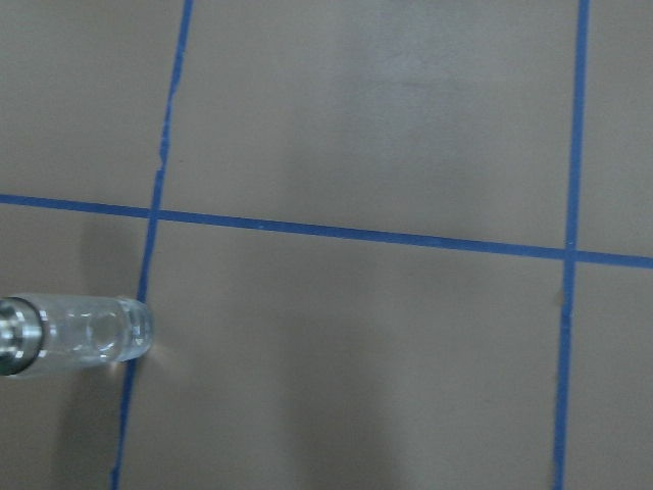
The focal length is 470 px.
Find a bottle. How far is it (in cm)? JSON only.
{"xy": [51, 332], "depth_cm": 33.7}
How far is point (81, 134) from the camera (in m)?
0.505
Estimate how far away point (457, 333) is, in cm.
43.4
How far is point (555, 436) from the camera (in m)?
0.414
